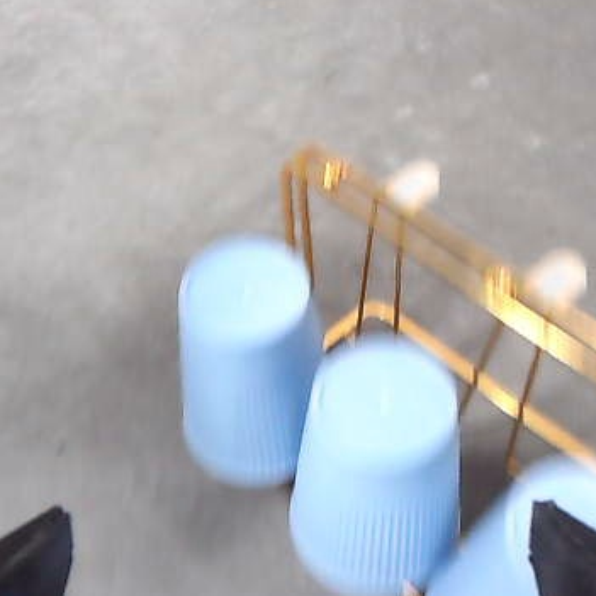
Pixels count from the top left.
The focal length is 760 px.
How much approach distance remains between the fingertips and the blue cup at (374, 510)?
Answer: approximately 5.9 inches
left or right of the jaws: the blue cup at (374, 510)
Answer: right
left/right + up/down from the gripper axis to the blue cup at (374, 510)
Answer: right: 1.1 inches / down: 3.7 inches
